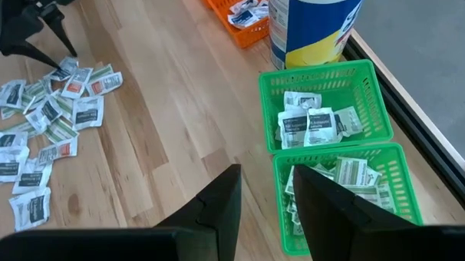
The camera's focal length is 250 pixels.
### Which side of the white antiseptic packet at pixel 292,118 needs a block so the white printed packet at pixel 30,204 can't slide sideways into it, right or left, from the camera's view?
left

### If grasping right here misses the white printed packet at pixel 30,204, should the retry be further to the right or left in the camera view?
left

